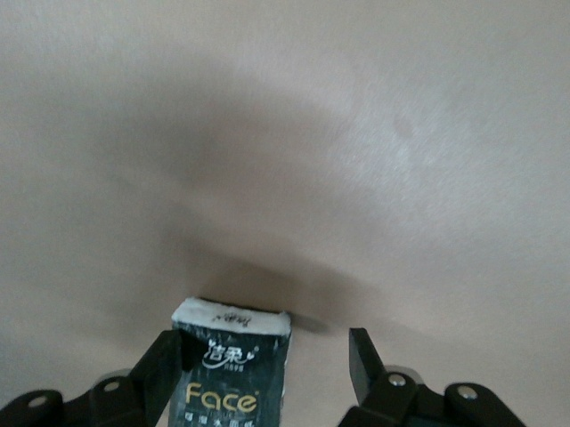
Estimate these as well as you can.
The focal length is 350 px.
The depth of point <181, 414> is 15.1 cm.
Point <214, 79> and point <427, 80> sit about 8.6 cm from each other.
Relative to the camera, point <325, 182> sits at a depth of 14.9 cm.
Point <210, 346> appears at a camera distance of 14.4 cm.
